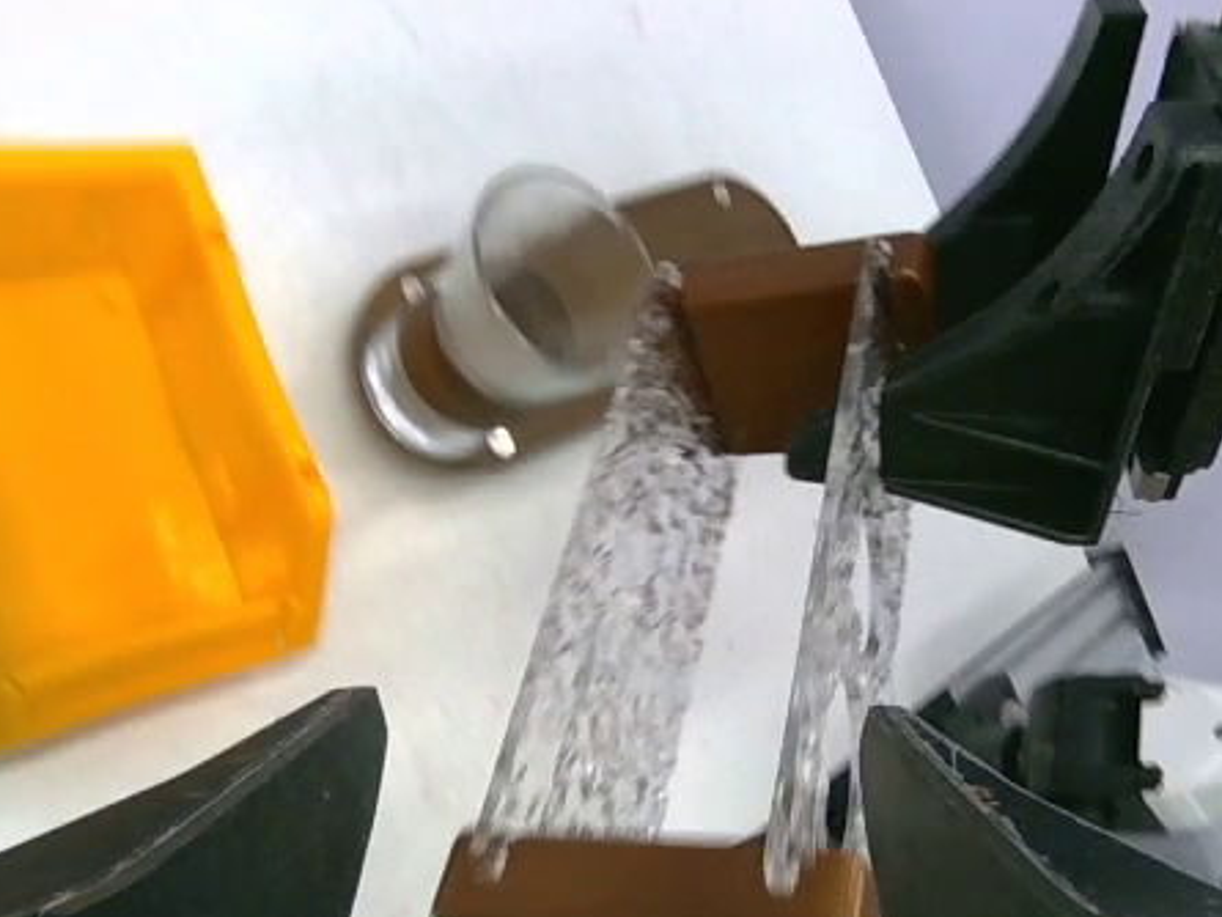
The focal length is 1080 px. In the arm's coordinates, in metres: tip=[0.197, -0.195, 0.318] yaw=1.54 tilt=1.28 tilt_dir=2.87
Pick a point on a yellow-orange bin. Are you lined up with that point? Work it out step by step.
Yellow-orange bin: pixel (56, 421)
Spot straight below the gripper: (108, 846)
Gap right in the image ~ -0.043 m
Gap up in the image ~ 0.150 m
Image right, in the arm's axes = (cos(yaw), sin(yaw)) = (cos(1.54), sin(1.54)) = (0.031, 1.000)
Image up, in the arm's axes = (-sin(yaw), cos(yaw)) = (-1.000, 0.031)
Move = gap right * image right + gap up * image up = -0.043 * (0.031, 1.000) + 0.150 * (-1.000, 0.031) = (-0.151, -0.038) m
New position = tip + move = (0.197, -0.195) + (-0.151, -0.038) = (0.046, -0.233) m
Length of the move = sqrt((-0.151)**2 + (-0.038)**2) = 0.156 m
Lined up (within 0.02 m)? 0.156 >= 0.02, so no
